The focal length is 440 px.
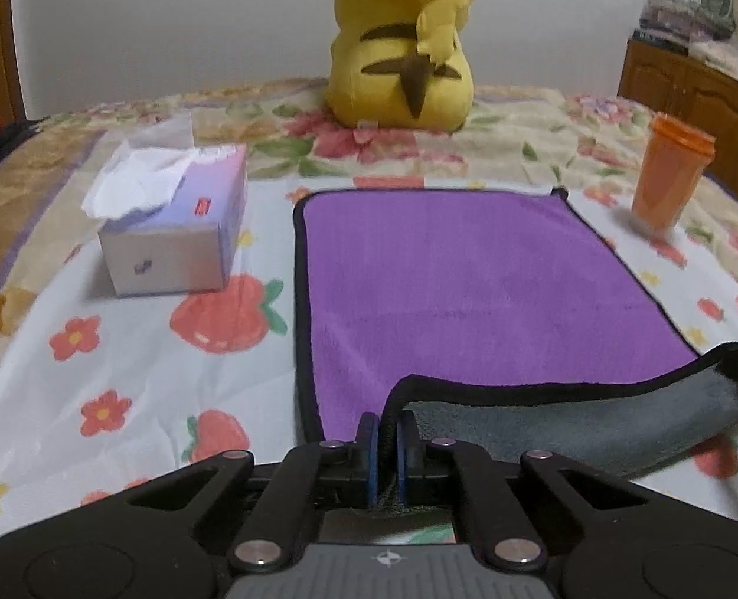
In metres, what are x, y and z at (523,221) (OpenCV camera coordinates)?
(0.147, -0.076, 0.398)

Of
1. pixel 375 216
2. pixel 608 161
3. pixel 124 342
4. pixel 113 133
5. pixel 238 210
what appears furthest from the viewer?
pixel 608 161

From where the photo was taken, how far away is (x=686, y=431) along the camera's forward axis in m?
0.195

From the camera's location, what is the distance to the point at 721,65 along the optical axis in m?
1.010

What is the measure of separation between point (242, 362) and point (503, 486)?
0.198m

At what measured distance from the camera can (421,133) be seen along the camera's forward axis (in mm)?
621

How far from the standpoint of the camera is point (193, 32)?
1.273 m

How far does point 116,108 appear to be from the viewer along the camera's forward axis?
70.5 centimetres

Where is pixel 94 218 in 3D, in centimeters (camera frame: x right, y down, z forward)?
(-17.9, -5.5, 24.2)

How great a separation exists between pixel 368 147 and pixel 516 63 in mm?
1350

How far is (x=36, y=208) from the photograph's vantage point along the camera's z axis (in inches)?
15.73

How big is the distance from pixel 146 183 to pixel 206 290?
0.092 metres

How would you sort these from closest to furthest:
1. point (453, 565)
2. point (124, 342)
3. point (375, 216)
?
point (453, 565) → point (124, 342) → point (375, 216)

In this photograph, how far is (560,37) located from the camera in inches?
57.33

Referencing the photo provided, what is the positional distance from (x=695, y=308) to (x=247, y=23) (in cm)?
156.9

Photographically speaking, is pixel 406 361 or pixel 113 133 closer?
pixel 406 361

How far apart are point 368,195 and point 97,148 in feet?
1.490

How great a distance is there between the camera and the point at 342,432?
0.687 feet

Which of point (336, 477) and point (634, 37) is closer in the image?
point (336, 477)

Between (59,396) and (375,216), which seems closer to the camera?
(59,396)

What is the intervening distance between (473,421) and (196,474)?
0.387 ft

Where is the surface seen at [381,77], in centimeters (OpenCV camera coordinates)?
(1.4, -32.0, 57.7)

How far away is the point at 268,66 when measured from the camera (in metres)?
1.412
